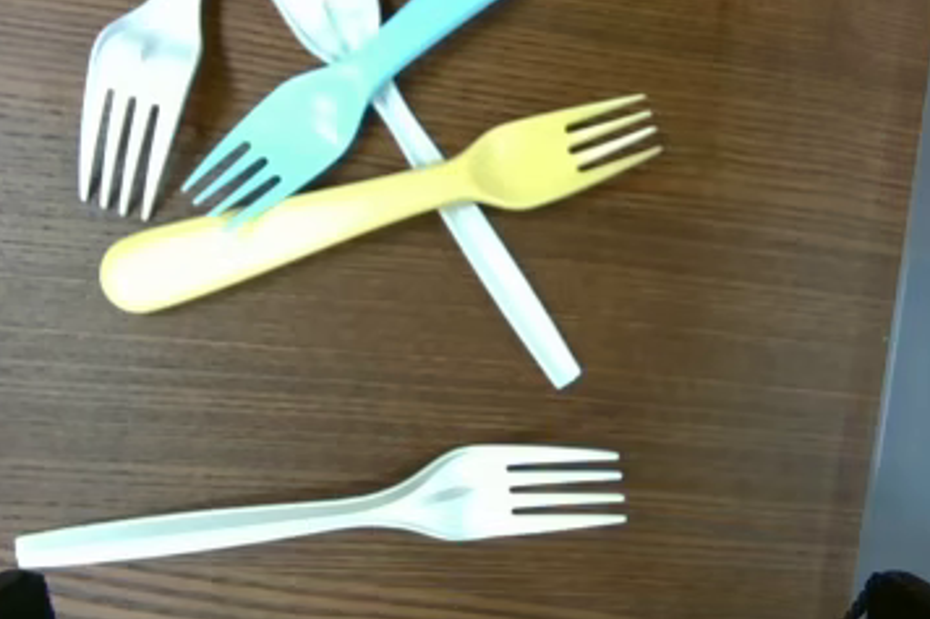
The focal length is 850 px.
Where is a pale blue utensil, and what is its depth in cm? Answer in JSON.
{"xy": [291, 139], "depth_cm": 23.1}
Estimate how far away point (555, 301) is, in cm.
24.9
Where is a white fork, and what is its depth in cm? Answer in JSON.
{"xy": [458, 505], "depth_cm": 24.1}
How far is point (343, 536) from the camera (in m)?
0.241
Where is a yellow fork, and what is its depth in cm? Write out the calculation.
Location: (518, 171)
Opposite edges: (103, 289), (652, 127)
Apparent span = √((652 - 103)² + (289 - 127)²) = 572 px
True span ≈ 16.4 cm
Depth = focal length × true span / apparent span = 850 × 16.4 / 572 = 24.4 cm
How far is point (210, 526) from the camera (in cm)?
23.6
